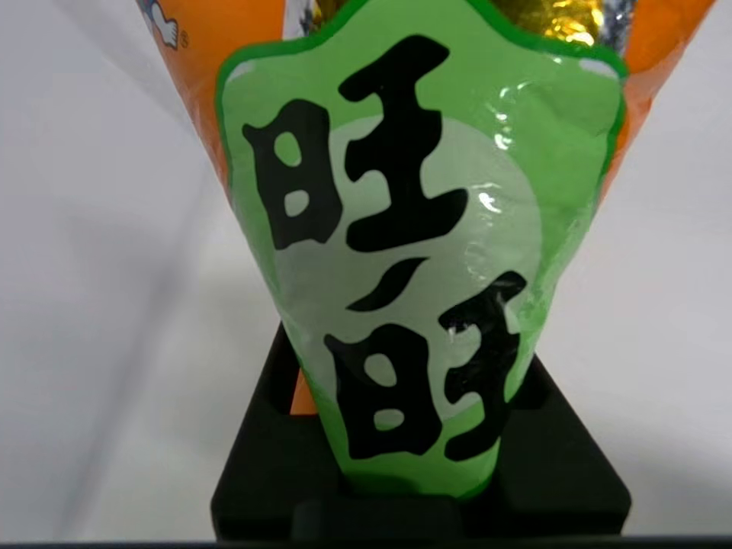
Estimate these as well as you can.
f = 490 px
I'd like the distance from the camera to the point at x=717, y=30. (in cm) 36.8cm from the camera.
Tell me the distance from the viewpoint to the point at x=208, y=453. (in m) About 0.392m.
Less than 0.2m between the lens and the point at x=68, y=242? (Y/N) N
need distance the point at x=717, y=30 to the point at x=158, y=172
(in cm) About 44.3cm.
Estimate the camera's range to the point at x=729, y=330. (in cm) Looks like 29.8cm.
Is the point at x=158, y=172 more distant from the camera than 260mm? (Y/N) Y
